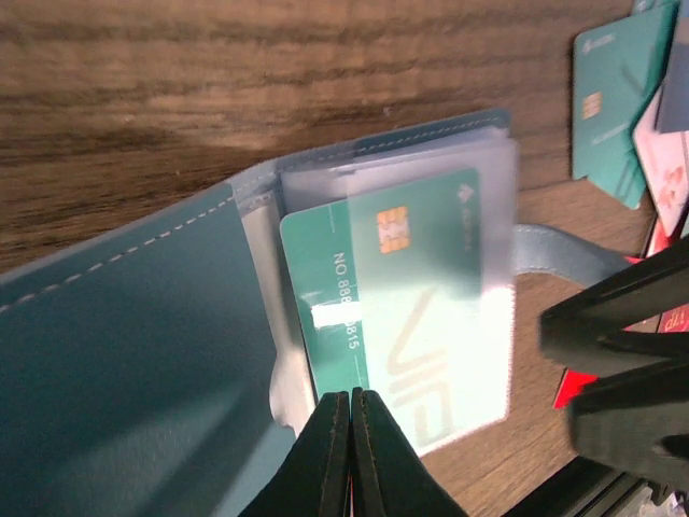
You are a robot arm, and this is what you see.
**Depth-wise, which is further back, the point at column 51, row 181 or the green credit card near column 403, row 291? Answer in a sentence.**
I think the green credit card near column 403, row 291.

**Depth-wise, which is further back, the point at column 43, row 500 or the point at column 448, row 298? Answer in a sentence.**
I think the point at column 448, row 298.

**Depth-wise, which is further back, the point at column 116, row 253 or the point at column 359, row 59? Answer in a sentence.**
I think the point at column 359, row 59.

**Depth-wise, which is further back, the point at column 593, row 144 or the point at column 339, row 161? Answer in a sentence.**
I think the point at column 593, row 144.

